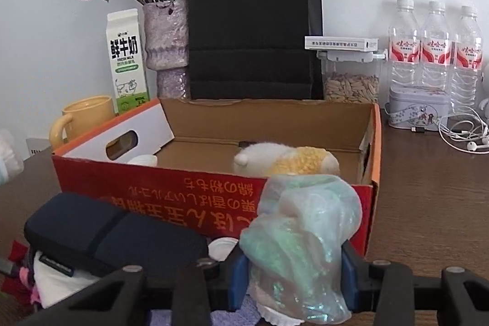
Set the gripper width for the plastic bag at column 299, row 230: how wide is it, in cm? Probably around 3.6 centimetres.
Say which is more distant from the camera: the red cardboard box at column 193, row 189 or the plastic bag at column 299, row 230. That's the red cardboard box.
